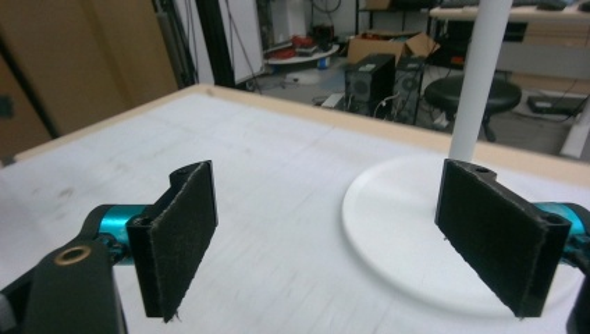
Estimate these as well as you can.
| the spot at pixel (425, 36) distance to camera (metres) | 2.524 |
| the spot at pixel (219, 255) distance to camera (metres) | 0.295 |
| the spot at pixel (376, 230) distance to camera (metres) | 0.287 |
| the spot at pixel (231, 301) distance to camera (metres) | 0.253 |
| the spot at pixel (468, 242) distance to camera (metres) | 0.087 |
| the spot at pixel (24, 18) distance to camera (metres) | 1.395 |
